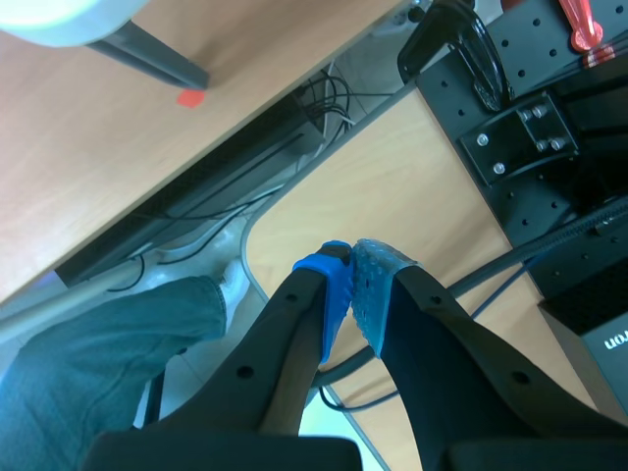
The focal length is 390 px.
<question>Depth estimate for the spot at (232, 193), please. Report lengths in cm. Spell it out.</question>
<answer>Seventy-three centimetres.</answer>
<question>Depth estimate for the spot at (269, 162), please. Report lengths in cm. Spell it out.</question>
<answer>Sixty-nine centimetres.</answer>
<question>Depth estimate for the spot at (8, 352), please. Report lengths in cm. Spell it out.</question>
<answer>One hundred fourteen centimetres.</answer>
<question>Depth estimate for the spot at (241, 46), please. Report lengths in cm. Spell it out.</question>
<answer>Thirty-seven centimetres.</answer>
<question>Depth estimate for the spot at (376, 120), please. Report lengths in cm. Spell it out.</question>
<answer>Thirty-seven centimetres.</answer>
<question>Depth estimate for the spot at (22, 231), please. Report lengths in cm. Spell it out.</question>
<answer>Forty-three centimetres.</answer>
